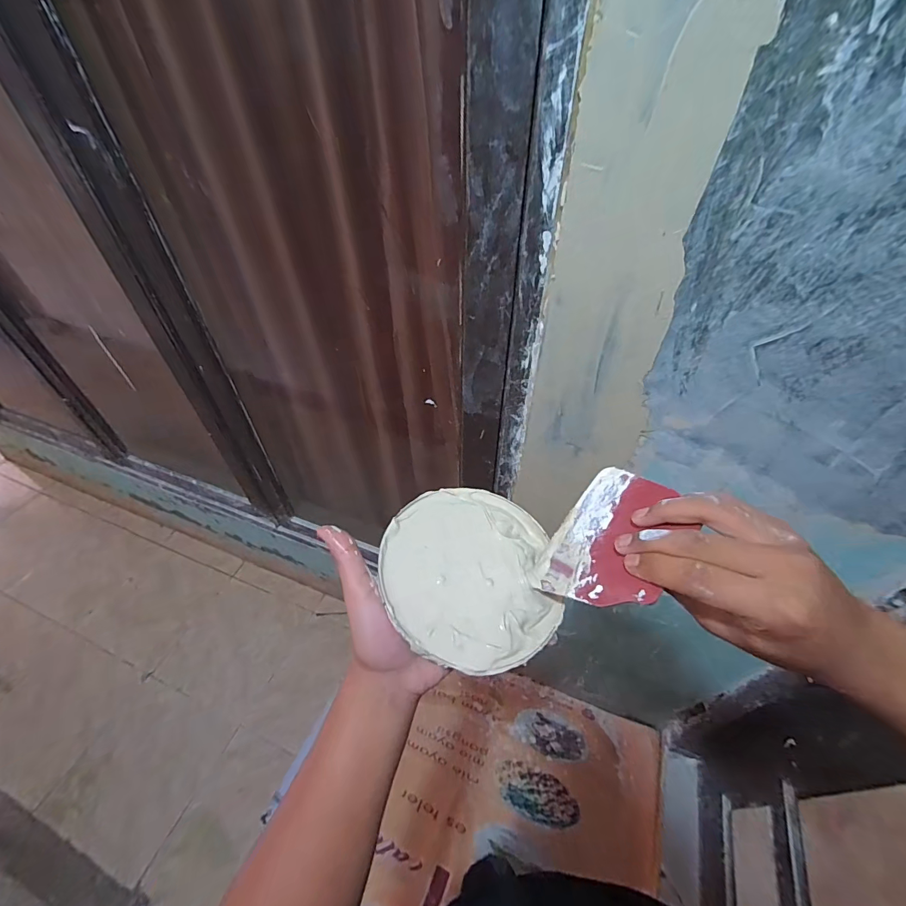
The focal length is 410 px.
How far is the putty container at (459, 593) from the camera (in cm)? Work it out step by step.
Edges: (470, 488), (471, 676)
Physical span: about 15.3 cm
Apparent span = sqrt((471 - 470)^2 + (676 - 488)^2) = 188 px
Depth = focal length * physical span / apparent span = 410 * 15.3 / 188 = 33.4 cm
